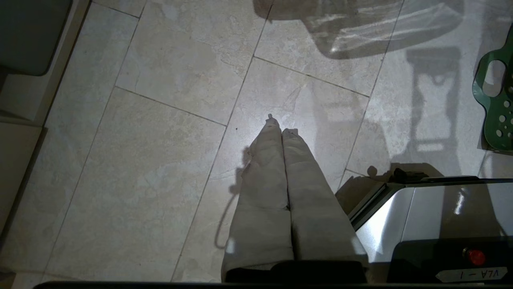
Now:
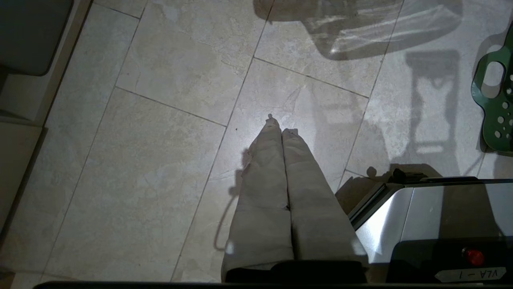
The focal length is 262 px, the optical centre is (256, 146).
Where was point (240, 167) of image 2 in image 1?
[241, 166]
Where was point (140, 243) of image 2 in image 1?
[140, 243]
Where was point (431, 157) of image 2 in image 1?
[431, 156]
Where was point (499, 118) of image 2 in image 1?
[501, 116]
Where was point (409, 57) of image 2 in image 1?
[410, 56]
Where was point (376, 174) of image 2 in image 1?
[377, 173]
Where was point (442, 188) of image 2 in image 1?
[443, 187]
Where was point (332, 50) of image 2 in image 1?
[332, 49]
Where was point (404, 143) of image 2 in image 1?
[405, 143]
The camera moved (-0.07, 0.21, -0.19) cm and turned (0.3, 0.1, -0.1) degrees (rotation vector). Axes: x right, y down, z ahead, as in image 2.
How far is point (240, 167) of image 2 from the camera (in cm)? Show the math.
In image 1: (241, 166)
Lens distortion: small
Corrected for the turn = (241, 166) rotated by (-0.3, -0.1, 0.1) degrees = (240, 167)
Shift in x = 240 - 240 = 0 px, too small to triangulate
Estimated depth: about 72.0 cm
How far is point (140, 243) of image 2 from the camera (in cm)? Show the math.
In image 1: (140, 243)
Lens distortion: small
Corrected for the turn = (140, 243) rotated by (-0.3, -0.1, 0.1) degrees = (139, 244)
Shift in x = 139 - 140 = -1 px, too small to triangulate
Estimated depth: about 71.5 cm
